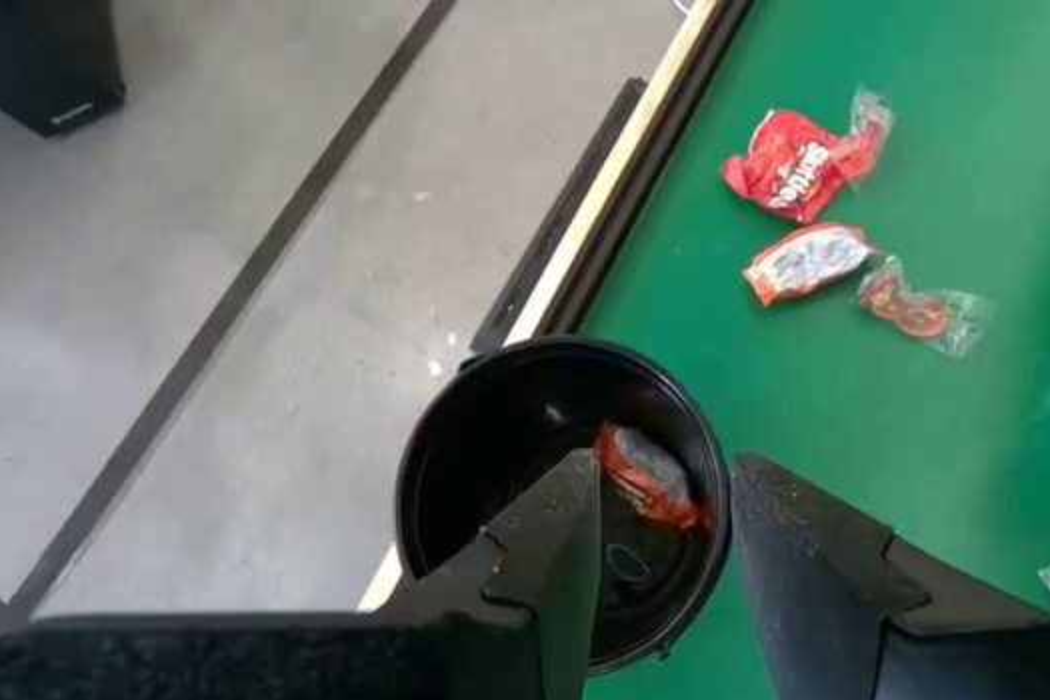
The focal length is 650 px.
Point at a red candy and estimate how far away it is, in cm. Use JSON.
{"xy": [789, 177], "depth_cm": 42.1}
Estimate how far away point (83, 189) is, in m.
1.722
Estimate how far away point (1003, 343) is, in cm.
37.8
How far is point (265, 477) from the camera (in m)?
1.357
